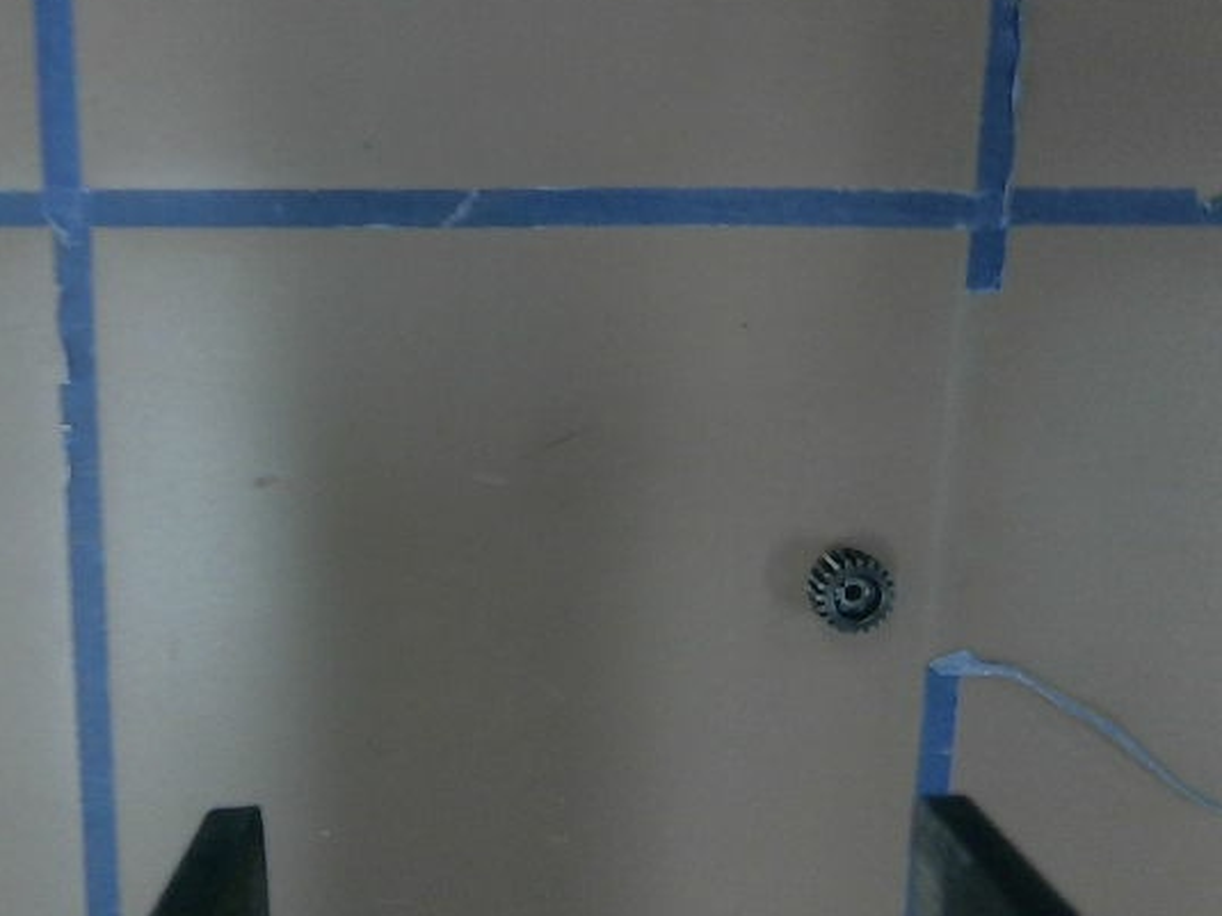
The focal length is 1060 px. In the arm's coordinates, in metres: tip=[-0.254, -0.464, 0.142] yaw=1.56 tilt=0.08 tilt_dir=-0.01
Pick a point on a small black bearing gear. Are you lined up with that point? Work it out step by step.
Small black bearing gear: pixel (848, 588)
Where the gripper would land: (541, 558)
Offset right in the image ≈ 0.086 m
Offset up in the image ≈ -0.008 m
Image right, in the arm's axes = (cos(yaw), sin(yaw)) = (cos(1.56), sin(1.56)) = (0.011, 1.000)
Image up, in the arm's axes = (-sin(yaw), cos(yaw)) = (-1.000, 0.011)
Move = offset right * image right + offset up * image up = 0.086 * (0.011, 1.000) + (-0.008) * (-1.000, 0.011) = (0.009, 0.086) m
Target = tip + move = (-0.254, -0.464) + (0.009, 0.086) = (-0.245, -0.378) m
Distance to move = sqrt(0.009^2 + 0.086^2) = 0.086 m
Lined up (within 0.02 m)? 0.086 >= 0.02, so no
